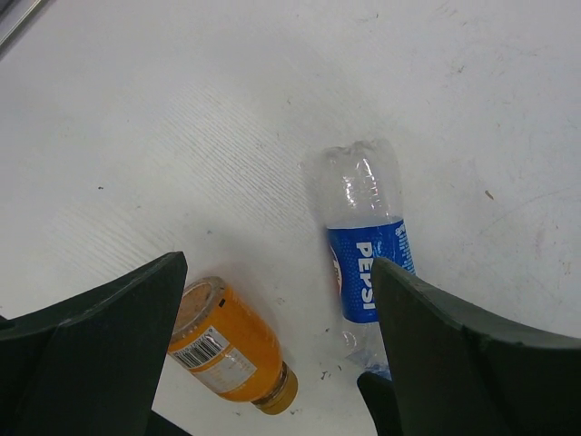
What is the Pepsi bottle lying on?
A whitish flat surface
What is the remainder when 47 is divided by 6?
5
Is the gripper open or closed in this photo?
Open
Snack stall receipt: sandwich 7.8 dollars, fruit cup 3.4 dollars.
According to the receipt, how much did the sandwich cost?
7.8 dollars
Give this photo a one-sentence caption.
Two plastic bottles, one orange and one with a blue Pepsi label, lie on a pale surface near a black gripper.
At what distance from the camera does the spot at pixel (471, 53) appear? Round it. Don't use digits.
Thirty-four centimetres.
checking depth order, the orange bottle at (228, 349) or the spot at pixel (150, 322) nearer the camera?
The spot at pixel (150, 322).
